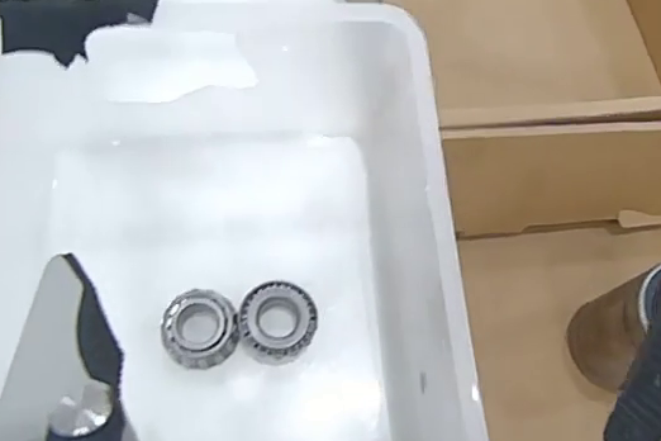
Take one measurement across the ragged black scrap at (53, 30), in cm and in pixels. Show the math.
True span ≈ 6.1 cm
Edges: (1, 34), (149, 23)
Span in pixels = √((149 − 1)² + (34 − 23)²) = 148 px
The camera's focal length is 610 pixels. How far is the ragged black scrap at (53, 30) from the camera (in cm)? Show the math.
Distance from the camera = focal length × true span ÷ span in pixels = 610 × 6.1 ÷ 148 = 25.1 cm
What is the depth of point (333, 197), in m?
0.340
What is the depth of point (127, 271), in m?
0.311
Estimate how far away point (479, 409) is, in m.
0.217
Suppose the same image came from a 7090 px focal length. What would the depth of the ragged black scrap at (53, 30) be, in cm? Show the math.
Distance from the camera = focal length × true span ÷ span in pixels = 7090 × 6.1 ÷ 148 = 292.2 cm
